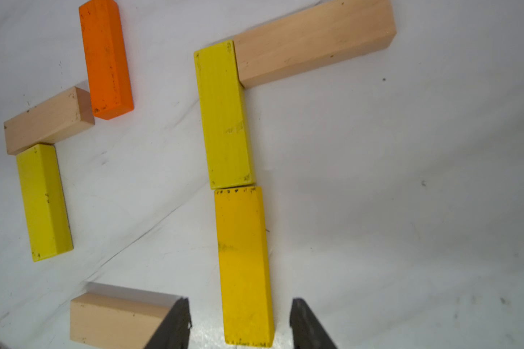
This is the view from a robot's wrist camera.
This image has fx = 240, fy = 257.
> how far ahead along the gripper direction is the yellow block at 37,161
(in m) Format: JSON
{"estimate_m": 0.124}
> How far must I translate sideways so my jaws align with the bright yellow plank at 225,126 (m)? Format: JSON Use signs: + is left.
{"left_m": 0.009}
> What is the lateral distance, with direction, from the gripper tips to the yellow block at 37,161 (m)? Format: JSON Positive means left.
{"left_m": 0.170}
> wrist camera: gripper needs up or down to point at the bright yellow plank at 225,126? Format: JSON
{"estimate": "up"}
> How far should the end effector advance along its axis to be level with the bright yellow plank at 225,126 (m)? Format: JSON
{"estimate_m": 0.090}
